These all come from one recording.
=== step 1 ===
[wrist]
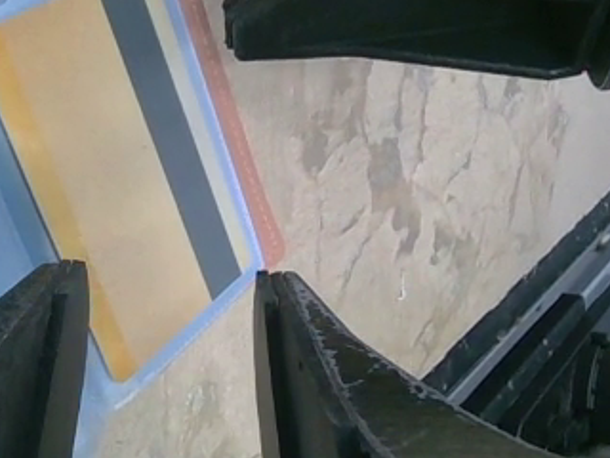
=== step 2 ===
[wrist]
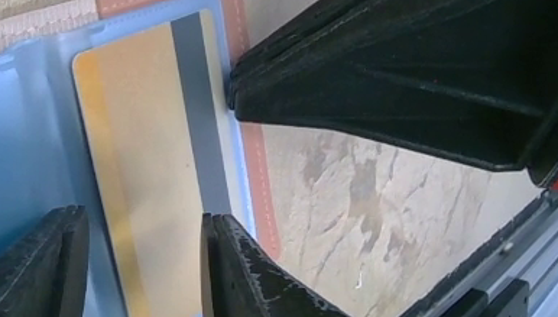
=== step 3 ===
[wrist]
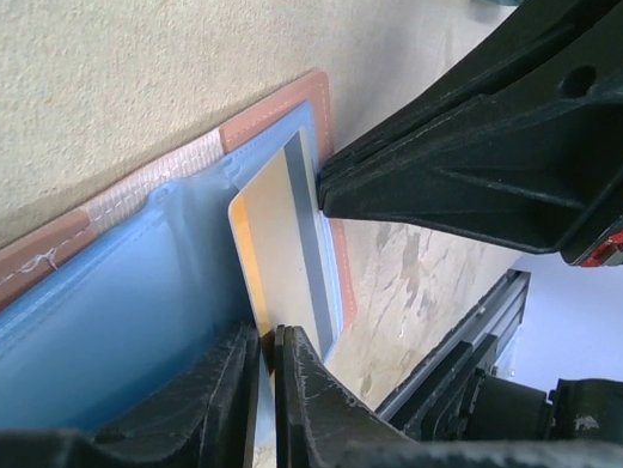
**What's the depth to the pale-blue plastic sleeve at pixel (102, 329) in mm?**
112

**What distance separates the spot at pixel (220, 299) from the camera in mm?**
147

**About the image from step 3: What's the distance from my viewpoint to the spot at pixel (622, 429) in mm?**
369

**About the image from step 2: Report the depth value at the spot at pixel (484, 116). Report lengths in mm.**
184

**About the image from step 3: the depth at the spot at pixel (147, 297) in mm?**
122

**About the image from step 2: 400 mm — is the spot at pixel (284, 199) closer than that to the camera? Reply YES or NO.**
YES

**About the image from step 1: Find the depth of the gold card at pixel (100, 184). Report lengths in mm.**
180

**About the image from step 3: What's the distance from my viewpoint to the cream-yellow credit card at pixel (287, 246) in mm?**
169

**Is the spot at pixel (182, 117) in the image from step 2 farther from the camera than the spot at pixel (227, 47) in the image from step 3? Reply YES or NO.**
YES

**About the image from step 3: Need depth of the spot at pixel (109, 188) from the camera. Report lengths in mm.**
110

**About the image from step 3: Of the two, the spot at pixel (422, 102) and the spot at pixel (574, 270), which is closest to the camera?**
spot at pixel (422, 102)

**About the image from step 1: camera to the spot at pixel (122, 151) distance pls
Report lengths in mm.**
186

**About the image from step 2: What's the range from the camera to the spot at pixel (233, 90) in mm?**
182

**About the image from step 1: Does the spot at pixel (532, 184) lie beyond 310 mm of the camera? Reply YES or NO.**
YES

